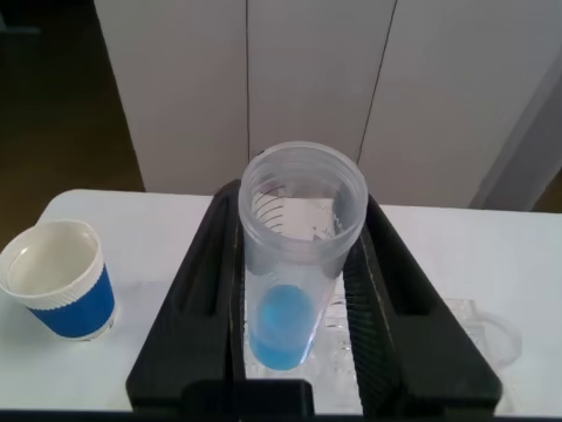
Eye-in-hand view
How far is point (353, 104) from me, looking through this camera? Measure in cm. Round it.
=> 122 cm.
What's the depth of point (24, 371) in this frame? Measure in cm. Round it.
=> 31 cm.
Give me the depth of point (62, 320). Measure in cm. Round it.
=> 29 cm.
What's the distance to the tube at (288, 317) from the camera position? Measure in cm. Round it.
=> 12 cm.
